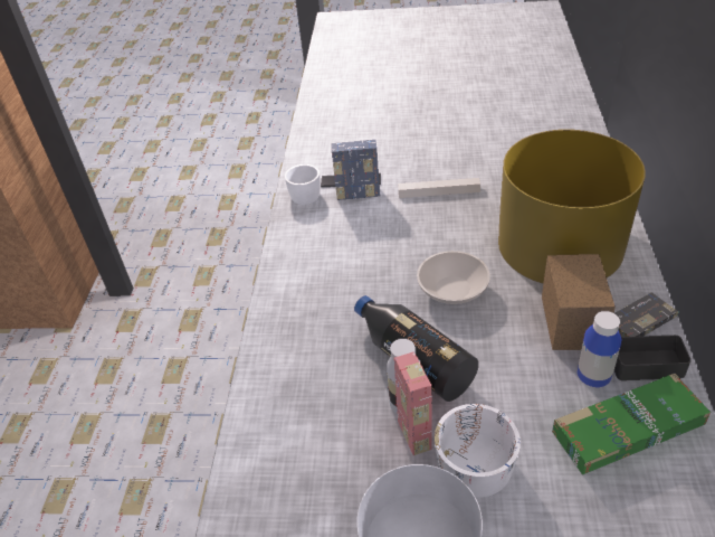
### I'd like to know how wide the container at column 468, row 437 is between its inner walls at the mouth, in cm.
9.0

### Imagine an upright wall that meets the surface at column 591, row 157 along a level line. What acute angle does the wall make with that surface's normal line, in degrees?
90

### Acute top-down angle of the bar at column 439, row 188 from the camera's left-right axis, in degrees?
1

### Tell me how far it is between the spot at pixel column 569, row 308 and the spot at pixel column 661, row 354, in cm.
15.8

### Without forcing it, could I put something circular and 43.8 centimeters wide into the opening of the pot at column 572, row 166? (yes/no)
No.

